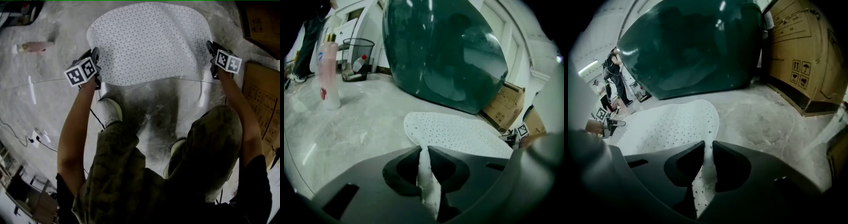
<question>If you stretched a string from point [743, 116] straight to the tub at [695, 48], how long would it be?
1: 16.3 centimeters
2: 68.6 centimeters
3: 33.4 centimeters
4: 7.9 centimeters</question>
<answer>3</answer>
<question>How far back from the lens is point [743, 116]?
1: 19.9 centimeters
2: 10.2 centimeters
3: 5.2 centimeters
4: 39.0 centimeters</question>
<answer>1</answer>
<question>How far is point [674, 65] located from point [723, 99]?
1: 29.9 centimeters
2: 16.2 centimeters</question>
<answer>1</answer>
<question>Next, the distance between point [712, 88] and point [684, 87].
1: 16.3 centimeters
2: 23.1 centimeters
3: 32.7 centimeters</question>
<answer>1</answer>
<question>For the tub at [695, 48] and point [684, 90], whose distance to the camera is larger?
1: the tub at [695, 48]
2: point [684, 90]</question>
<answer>2</answer>
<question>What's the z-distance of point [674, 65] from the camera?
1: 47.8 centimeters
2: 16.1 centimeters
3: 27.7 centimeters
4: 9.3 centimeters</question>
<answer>3</answer>
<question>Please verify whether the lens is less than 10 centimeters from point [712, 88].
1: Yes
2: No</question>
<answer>2</answer>
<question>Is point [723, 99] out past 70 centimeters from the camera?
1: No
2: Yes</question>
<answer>1</answer>
